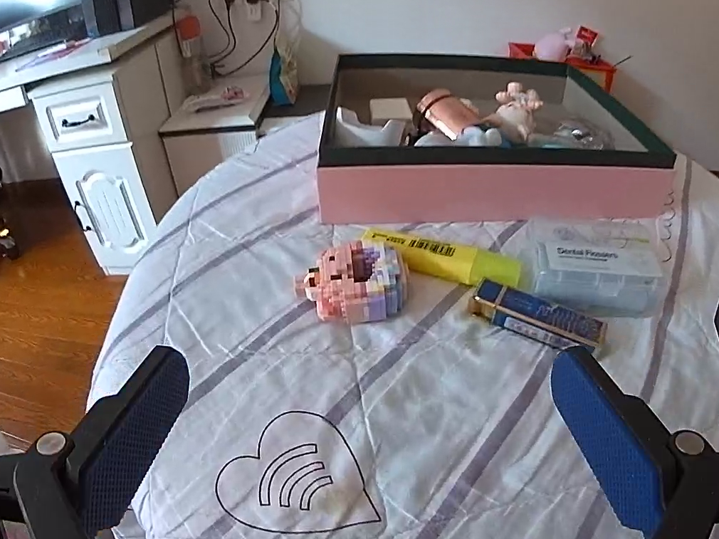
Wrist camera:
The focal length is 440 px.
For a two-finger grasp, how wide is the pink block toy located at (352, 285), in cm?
6.3

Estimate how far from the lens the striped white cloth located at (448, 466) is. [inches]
6.6

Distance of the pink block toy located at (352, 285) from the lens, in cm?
23.4

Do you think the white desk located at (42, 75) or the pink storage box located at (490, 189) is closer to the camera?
pink storage box

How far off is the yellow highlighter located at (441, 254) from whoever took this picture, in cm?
26.3

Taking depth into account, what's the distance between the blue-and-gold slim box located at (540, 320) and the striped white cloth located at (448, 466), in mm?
95

